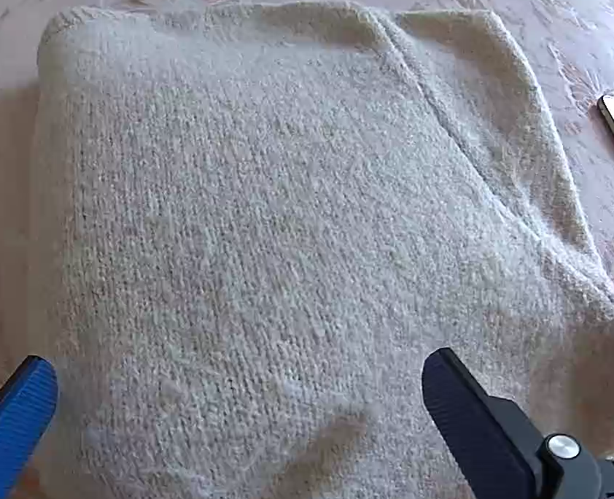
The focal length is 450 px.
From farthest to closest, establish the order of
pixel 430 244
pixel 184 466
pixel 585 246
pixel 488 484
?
pixel 585 246, pixel 430 244, pixel 184 466, pixel 488 484

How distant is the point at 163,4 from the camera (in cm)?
25.8

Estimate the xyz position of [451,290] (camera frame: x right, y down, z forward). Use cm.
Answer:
(4.8, 1.4, 14.4)

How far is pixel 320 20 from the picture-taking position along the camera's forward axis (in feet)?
0.63

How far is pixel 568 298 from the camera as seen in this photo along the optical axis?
15.3cm

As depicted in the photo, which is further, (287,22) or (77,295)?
(287,22)

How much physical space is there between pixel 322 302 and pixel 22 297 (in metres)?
0.14

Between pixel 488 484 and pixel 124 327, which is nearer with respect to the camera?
pixel 488 484

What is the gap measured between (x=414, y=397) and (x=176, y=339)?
0.07m

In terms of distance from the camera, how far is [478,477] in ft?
0.28

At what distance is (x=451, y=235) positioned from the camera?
0.15 metres

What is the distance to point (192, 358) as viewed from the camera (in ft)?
0.37

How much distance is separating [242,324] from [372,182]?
0.222 ft

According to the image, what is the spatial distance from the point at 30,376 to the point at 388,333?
0.10 meters

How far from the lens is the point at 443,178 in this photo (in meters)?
0.16

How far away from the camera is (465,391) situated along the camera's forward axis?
96mm

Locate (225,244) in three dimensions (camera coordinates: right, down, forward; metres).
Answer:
(-0.024, -0.002, 0.130)

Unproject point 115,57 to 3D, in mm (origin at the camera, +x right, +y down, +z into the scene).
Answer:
(-73, -76, 153)

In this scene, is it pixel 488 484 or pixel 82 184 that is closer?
pixel 488 484

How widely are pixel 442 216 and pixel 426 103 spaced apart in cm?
5.5

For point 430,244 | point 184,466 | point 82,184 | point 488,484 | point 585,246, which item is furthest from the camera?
point 585,246

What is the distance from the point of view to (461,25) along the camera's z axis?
0.21 meters
